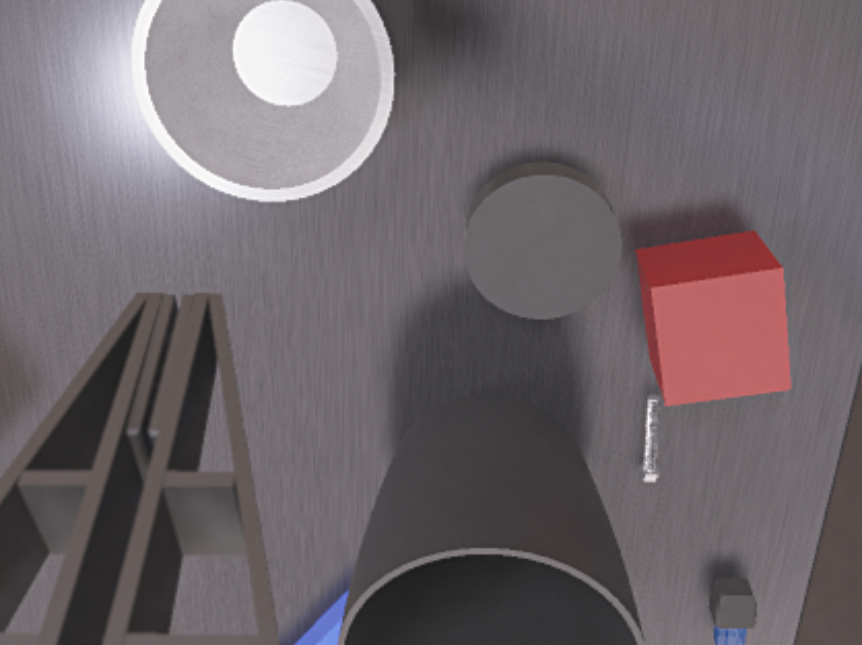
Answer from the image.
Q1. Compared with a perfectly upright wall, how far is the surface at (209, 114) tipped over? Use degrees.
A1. 31°

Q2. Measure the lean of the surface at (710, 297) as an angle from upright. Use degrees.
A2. 90°

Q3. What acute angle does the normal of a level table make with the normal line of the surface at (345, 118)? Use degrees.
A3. 59°

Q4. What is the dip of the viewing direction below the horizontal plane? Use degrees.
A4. 63°

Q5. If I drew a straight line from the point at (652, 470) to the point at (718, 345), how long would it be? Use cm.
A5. 7.9 cm

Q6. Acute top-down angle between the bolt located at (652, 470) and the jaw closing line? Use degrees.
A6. 87°

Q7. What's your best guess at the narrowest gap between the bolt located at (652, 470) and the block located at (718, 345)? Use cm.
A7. 1.5 cm

